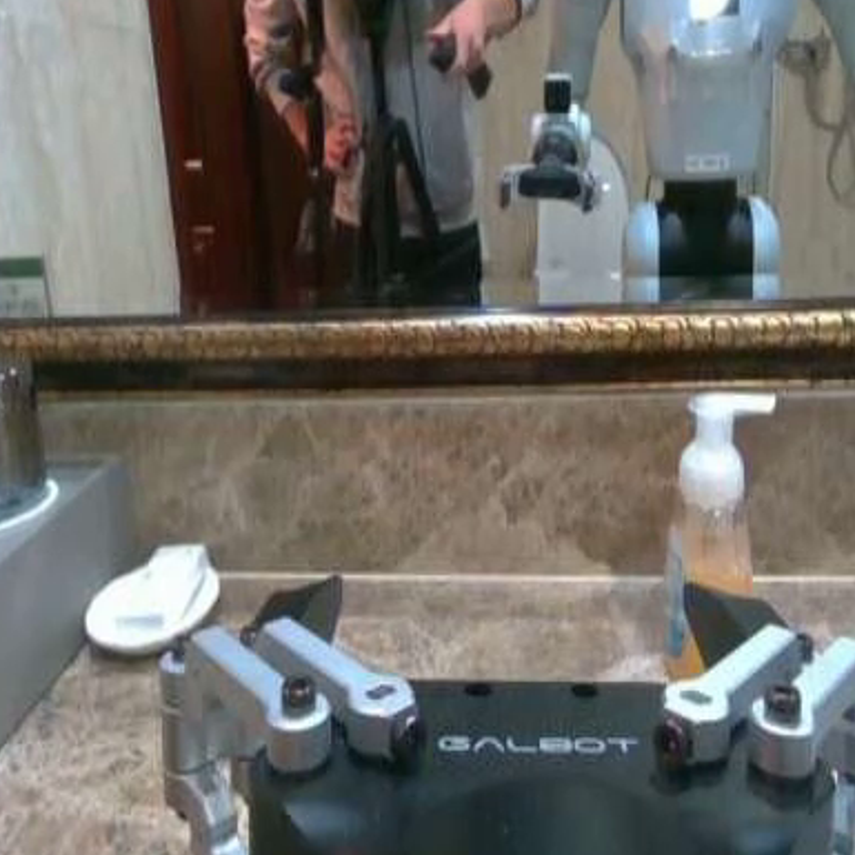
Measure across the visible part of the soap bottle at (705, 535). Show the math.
True size ≈ 4.4 cm
Edge pixels: (669, 531), (748, 541)
Size in the image = sqrt((748 - 669)^2 + (541 - 531)^2) = 80 px
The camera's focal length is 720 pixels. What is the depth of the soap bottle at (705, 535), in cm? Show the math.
Distance = focal length * true size / size in the image = 720 * 4.4 / 80 = 39.6 cm
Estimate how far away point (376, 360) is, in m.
0.51
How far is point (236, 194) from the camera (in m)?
1.63
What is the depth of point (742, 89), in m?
0.97
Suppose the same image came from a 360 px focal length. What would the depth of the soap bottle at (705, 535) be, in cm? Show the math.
Distance = focal length * true size / size in the image = 360 * 4.4 / 80 = 19.8 cm
